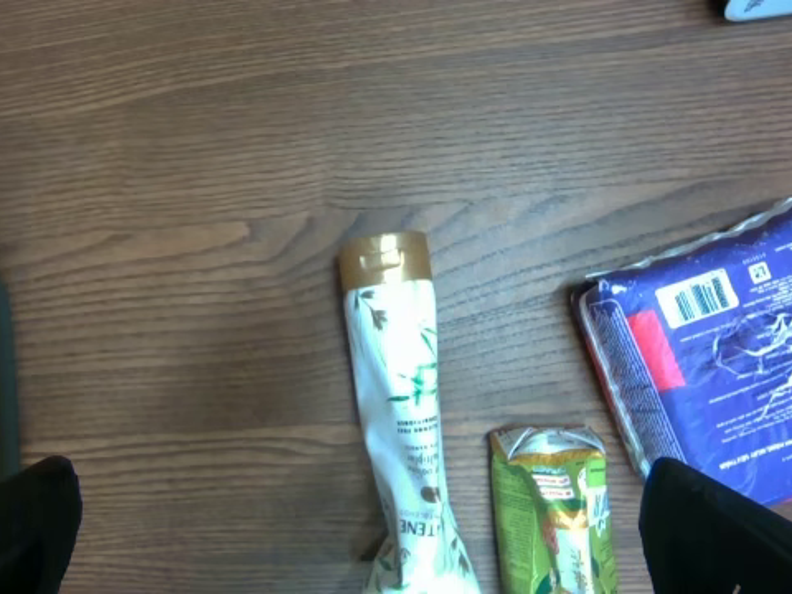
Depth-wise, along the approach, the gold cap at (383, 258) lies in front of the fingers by 17.9 centimeters.
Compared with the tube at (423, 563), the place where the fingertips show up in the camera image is higher.
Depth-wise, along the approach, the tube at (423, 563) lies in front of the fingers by 9.8 centimeters.
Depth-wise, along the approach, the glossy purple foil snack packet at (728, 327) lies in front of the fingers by 14.2 centimeters.
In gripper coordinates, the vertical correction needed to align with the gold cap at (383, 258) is 2.7 centimeters down.
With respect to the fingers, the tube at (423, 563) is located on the right.
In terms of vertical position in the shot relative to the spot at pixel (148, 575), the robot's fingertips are further up.
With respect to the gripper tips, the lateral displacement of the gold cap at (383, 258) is 1.7 centimeters to the right.
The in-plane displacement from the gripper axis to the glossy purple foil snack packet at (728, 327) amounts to 17.3 centimeters to the right and 4.6 centimeters down.
